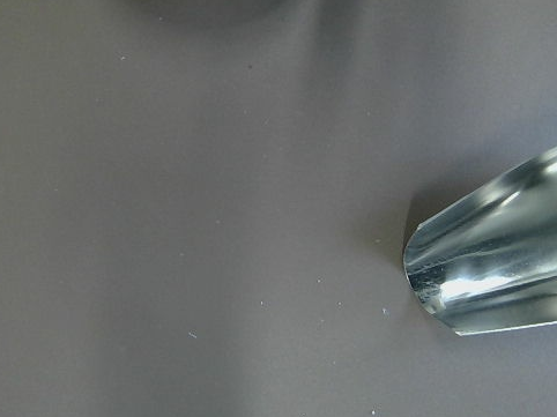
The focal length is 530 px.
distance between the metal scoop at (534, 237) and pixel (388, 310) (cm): 9.4
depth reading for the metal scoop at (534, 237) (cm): 30.6
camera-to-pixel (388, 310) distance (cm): 32.9
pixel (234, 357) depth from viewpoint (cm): 33.0
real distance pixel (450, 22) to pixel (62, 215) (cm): 26.5
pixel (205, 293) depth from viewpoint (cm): 33.0
